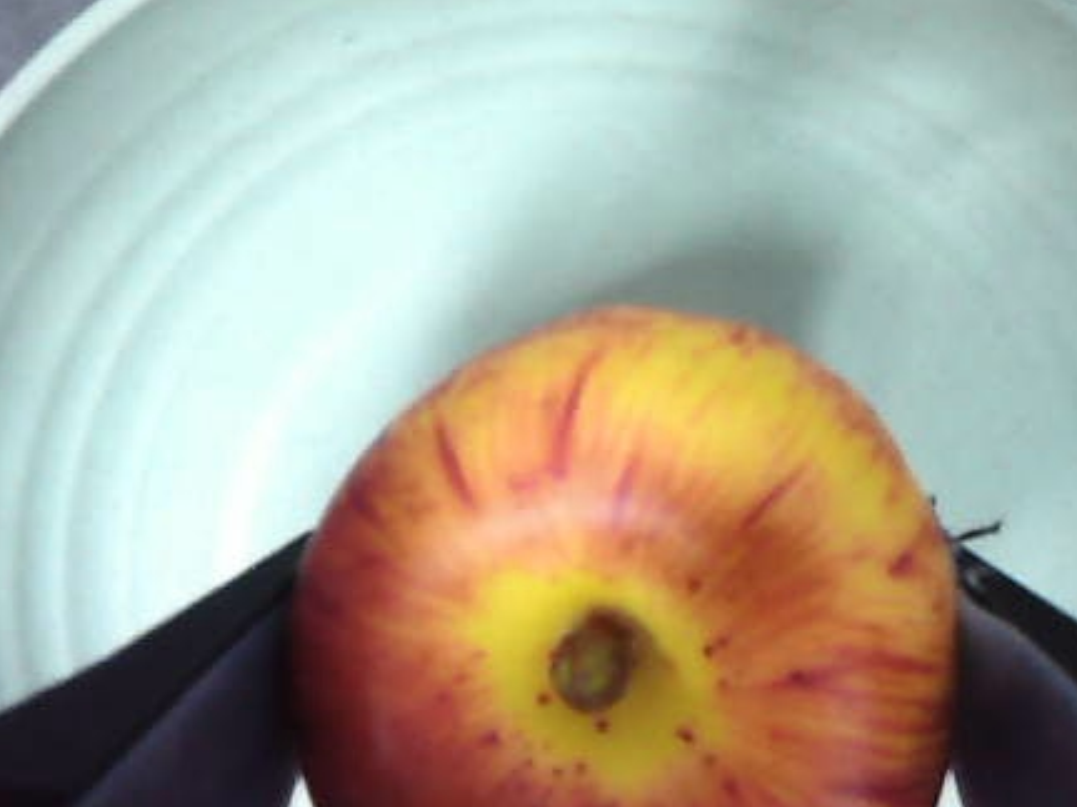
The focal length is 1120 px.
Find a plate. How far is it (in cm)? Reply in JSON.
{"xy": [563, 126], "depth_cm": 16.2}
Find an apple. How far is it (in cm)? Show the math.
Pixel: (625, 675)
Opposite edges: (293, 628), (953, 628)
Apparent size = 953 − 293 = 660 px
Actual size ≈ 6.3 cm
Depth = focal length × actual size / apparent size = 1120 × 6.3 / 660 = 10.7 cm
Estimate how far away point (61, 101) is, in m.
0.140
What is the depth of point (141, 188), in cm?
14.9
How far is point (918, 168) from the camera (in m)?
0.162
